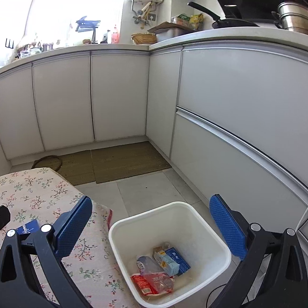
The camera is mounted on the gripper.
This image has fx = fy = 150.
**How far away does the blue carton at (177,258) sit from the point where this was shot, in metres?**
0.398

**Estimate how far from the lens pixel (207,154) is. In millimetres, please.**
570

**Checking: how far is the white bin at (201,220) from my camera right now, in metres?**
0.323

